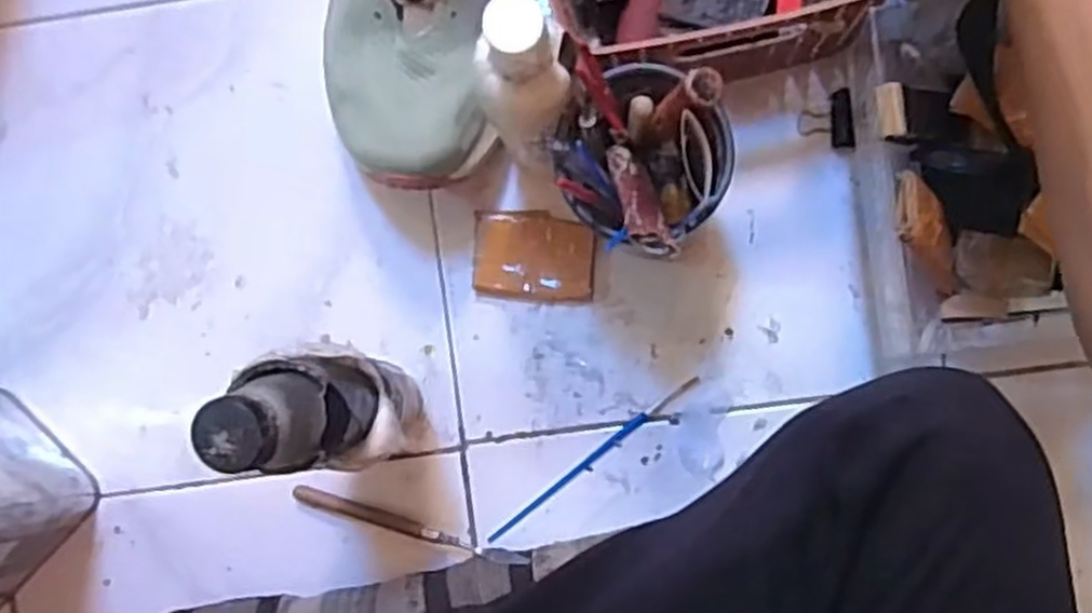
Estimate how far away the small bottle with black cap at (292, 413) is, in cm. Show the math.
Edge pixels: (189, 428), (423, 401)
Real size across the view ≈ 12.1 cm
Apparent size = √((423 - 189)² + (428 - 401)²) = 236 px
Focal length ≈ 860 px
Depth = focal length × real size / apparent size = 860 × 12.1 / 236 = 44.1 cm
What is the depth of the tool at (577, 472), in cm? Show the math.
Edge pixels: (486, 539), (699, 385)
Real size across the view ≈ 16.4 cm
Apparent size = √((699 - 486)² + (539 - 385)²) = 263 px
Depth = focal length × real size / apparent size = 860 × 16.4 / 263 = 53.6 cm
